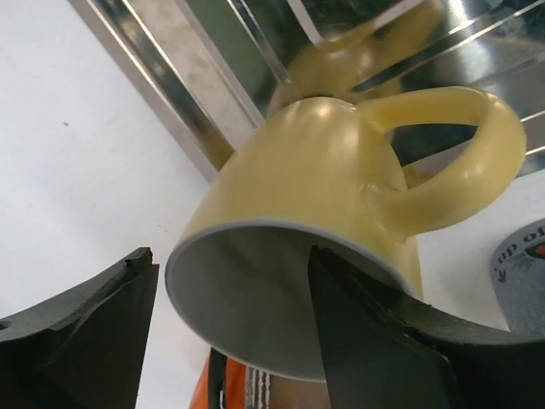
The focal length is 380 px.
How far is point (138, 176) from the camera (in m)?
0.24
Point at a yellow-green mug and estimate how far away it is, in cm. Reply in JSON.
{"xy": [316, 177], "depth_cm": 10.4}
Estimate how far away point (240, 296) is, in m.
0.15
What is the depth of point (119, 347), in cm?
10.3
